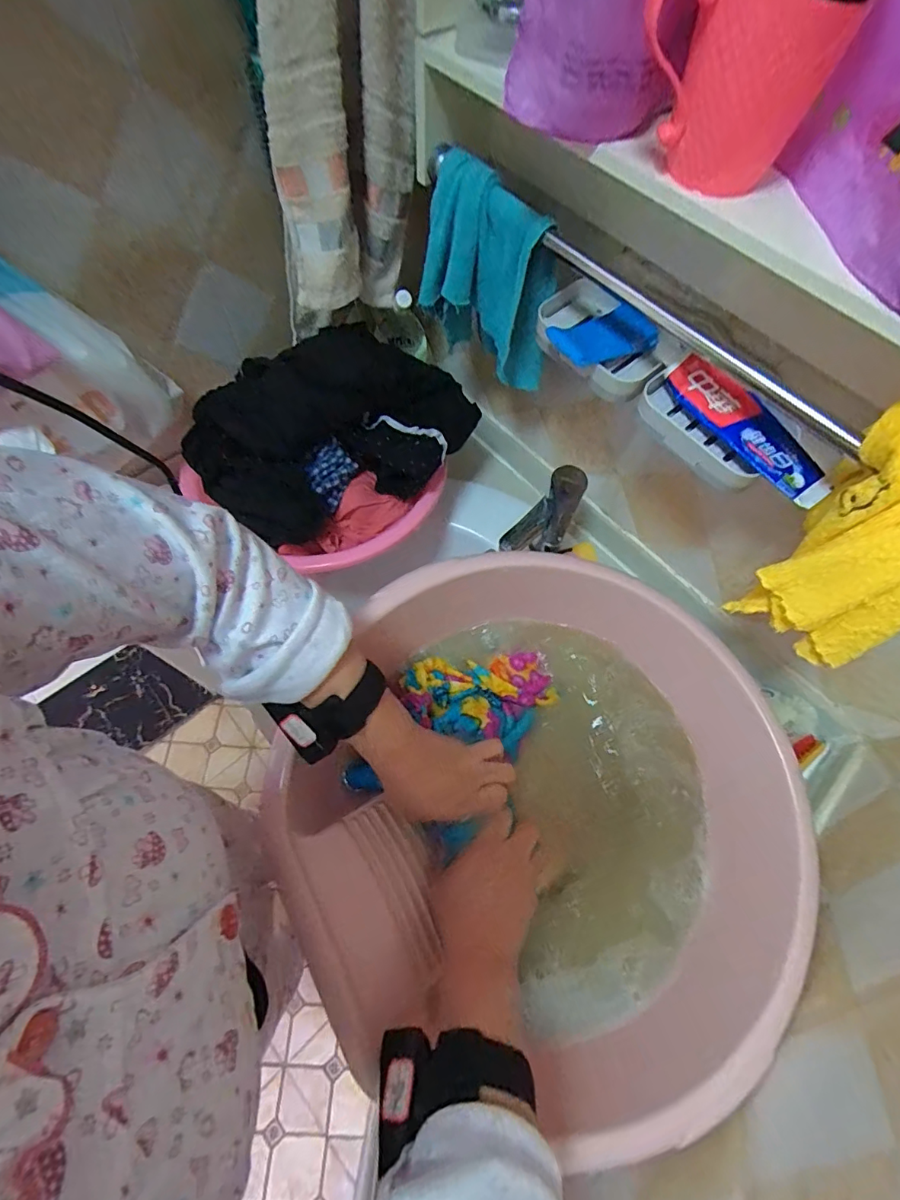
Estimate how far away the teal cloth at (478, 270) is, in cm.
52.0
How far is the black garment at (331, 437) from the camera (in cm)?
61.4
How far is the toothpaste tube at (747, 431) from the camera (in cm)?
42.3
